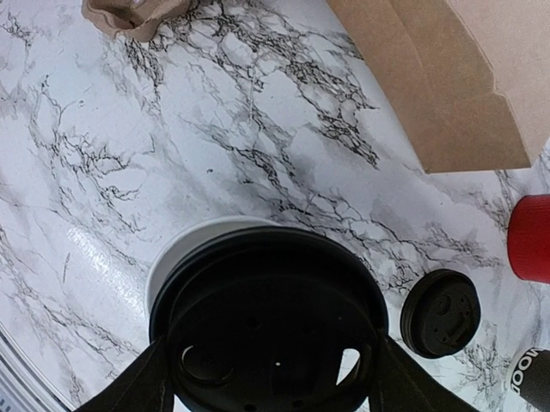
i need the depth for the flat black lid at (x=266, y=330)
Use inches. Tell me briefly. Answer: Around 3.3 inches.
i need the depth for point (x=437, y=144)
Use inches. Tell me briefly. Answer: Around 8.6 inches.
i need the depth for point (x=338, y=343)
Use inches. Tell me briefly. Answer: Around 3.3 inches.
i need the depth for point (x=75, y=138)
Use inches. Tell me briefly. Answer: Around 9.0 inches.
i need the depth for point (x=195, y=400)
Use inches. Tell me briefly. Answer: Around 3.3 inches.
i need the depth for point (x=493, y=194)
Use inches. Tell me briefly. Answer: Around 10.3 inches.
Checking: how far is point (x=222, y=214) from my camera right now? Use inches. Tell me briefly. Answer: About 9.3 inches from the camera.
